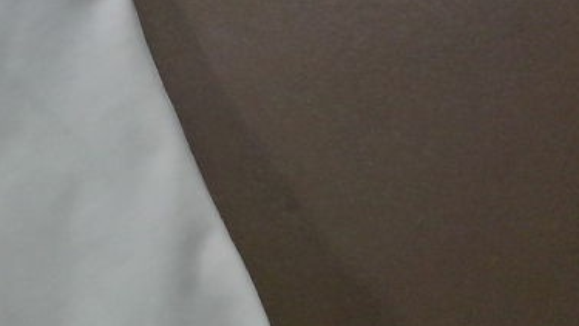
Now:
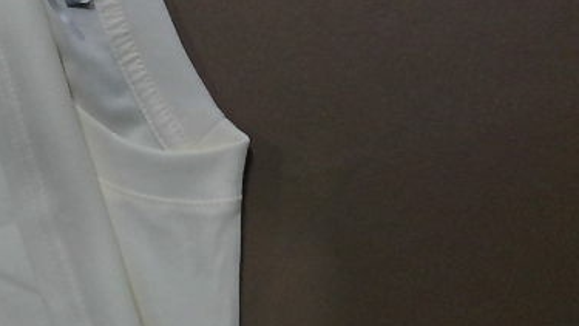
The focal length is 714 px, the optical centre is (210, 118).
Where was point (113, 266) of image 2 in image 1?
out of view
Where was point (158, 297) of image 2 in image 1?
out of view
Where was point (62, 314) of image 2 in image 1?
out of view
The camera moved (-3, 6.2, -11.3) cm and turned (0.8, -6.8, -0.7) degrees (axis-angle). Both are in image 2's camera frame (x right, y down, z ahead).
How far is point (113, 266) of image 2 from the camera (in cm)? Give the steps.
Match in image 1: out of view, so can't triangulate
Estimated depth: about 29.3 cm
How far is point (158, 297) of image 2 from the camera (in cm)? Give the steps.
Match in image 1: out of view, so can't triangulate
Estimated depth: about 28.8 cm
